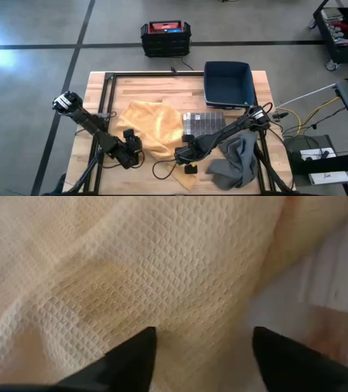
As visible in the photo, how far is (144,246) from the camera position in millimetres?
135

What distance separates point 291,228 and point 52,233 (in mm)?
153

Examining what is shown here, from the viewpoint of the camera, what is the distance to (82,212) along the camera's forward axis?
159 mm

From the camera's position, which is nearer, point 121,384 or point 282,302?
point 121,384

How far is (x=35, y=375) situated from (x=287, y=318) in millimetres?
158

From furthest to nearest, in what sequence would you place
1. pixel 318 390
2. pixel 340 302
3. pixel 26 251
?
1. pixel 26 251
2. pixel 340 302
3. pixel 318 390

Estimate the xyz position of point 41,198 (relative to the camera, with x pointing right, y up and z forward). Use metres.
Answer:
(-0.094, 0.068, 0.166)

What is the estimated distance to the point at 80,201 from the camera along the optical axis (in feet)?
0.522

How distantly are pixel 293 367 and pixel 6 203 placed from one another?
0.691ft

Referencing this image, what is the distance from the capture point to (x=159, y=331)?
0.129m

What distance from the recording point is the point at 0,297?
0.161 meters

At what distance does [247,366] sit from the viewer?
0.402 feet

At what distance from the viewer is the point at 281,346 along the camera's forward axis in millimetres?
80

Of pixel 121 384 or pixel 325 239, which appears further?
pixel 325 239

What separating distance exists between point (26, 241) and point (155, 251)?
0.098m

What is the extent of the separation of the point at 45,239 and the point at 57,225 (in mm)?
13

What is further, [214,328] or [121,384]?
[214,328]

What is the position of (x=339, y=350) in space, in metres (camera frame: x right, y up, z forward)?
(0.085, -0.029, 0.113)

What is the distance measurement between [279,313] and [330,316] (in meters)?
0.026

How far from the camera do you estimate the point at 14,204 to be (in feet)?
0.560

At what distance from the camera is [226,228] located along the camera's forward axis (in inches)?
4.60

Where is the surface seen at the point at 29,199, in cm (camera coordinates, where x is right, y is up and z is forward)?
(-10.3, 6.8, 16.8)

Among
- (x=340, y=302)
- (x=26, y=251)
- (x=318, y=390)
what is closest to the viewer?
(x=318, y=390)
